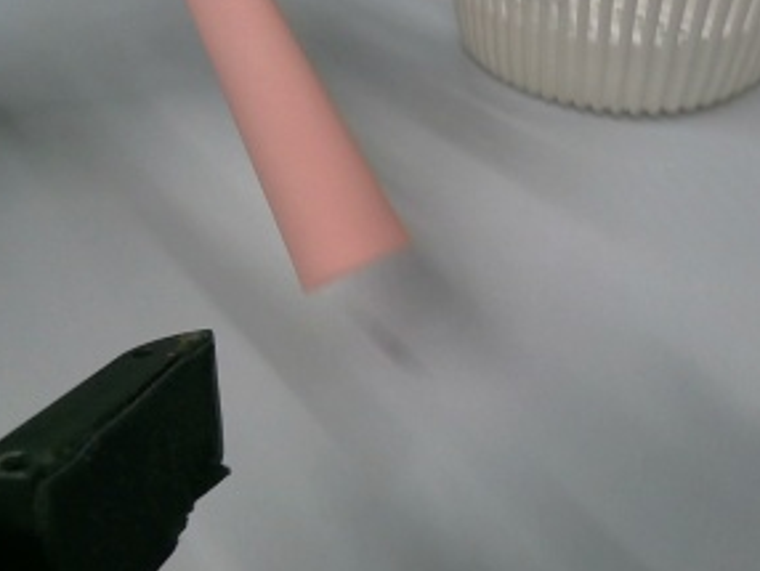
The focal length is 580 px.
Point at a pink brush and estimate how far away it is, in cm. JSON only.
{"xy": [336, 219], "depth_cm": 13.1}
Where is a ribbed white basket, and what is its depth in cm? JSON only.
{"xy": [620, 49], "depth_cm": 20.5}
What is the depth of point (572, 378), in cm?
15.6
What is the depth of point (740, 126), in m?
0.218
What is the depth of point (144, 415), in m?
0.070
